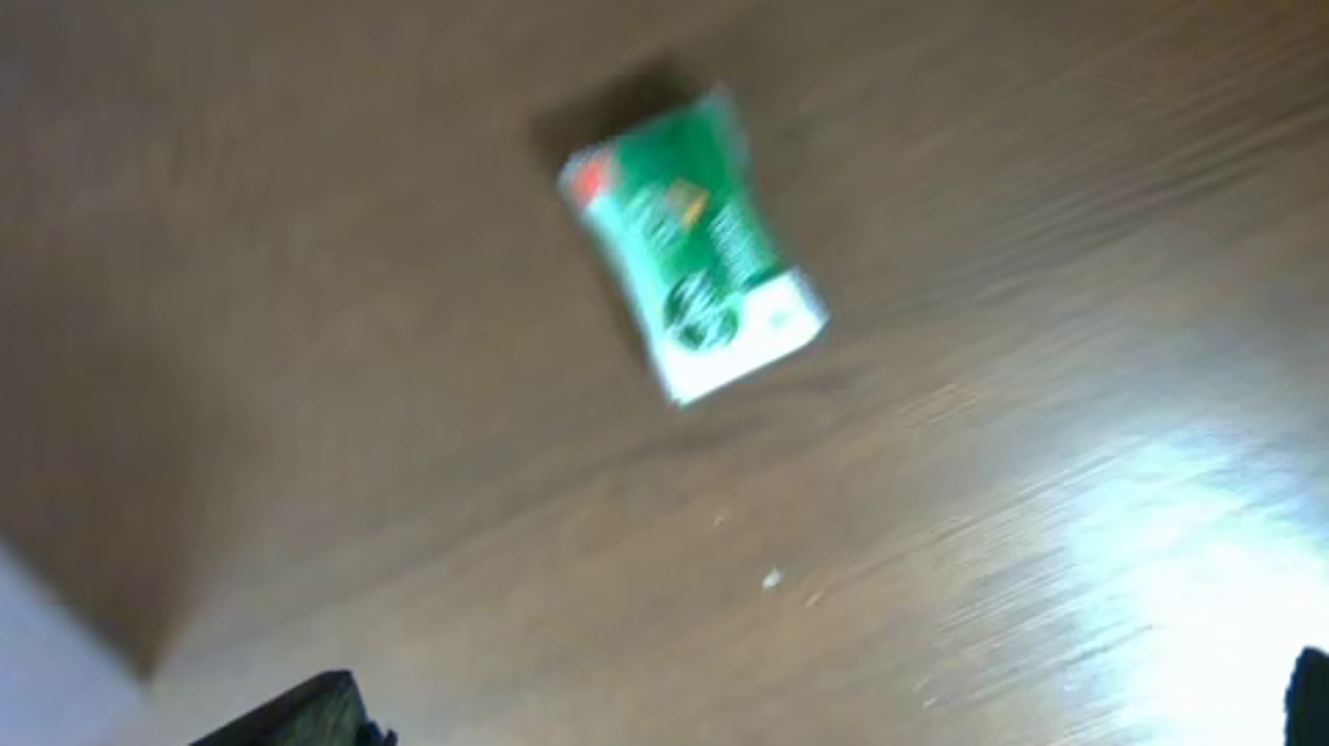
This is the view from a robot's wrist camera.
How big is the green soap packet near column 728, row 310 along its longest side (mm)? A rough figure will do. Number only. -> 89
Estimate the green soap packet near column 728, row 310's real width, not how big it looks in the image. Measure in mm. A rough figure will do. Number only. -> 52
